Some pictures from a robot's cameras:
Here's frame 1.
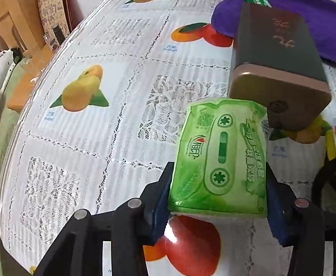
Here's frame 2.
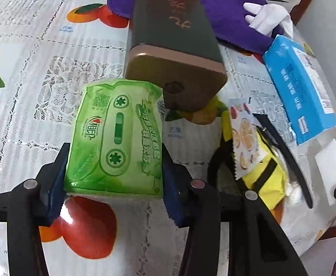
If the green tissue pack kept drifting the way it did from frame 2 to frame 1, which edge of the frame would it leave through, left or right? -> right
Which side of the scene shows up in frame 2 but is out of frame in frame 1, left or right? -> right
